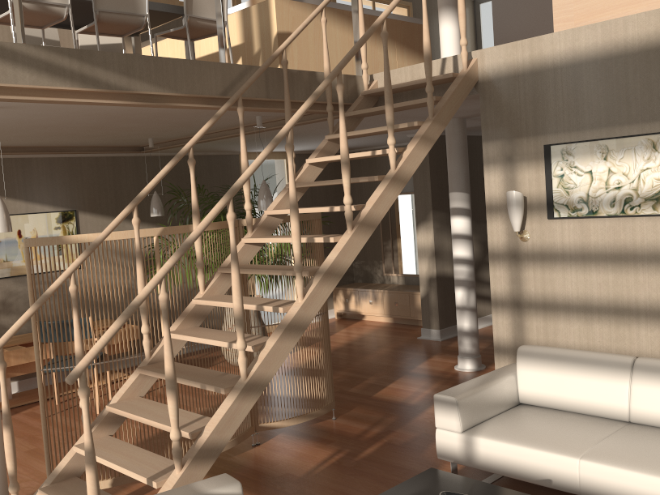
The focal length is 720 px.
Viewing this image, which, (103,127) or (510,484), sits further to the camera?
(103,127)

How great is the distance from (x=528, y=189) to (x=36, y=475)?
3874mm

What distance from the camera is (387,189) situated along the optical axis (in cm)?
434

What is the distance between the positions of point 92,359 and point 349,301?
7.14m

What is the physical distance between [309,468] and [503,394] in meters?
1.35

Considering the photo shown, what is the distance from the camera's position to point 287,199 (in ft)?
16.5

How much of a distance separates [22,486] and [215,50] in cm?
435

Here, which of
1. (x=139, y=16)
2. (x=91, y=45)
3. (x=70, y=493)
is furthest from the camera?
(x=91, y=45)

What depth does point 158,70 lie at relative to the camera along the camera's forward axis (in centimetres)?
445

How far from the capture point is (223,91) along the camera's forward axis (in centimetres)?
480

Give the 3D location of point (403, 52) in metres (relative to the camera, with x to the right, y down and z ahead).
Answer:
(0.79, -2.10, 7.70)

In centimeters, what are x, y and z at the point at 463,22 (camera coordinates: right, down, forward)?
(92, -154, 492)

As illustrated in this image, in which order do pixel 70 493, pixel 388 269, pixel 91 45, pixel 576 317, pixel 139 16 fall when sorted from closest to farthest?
pixel 70 493 < pixel 576 317 < pixel 139 16 < pixel 91 45 < pixel 388 269

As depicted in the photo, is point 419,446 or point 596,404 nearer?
point 596,404

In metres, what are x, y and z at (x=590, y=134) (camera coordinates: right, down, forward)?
(1.63, -0.71, 4.49)

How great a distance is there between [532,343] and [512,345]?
164mm

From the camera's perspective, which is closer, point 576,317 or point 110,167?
point 576,317

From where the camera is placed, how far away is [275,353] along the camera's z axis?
12.2ft

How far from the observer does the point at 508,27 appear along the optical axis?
29.0 feet

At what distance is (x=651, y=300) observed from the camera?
433 cm

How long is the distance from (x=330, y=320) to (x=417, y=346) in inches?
90.8

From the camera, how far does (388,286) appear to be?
32.6ft

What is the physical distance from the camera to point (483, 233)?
8969 mm
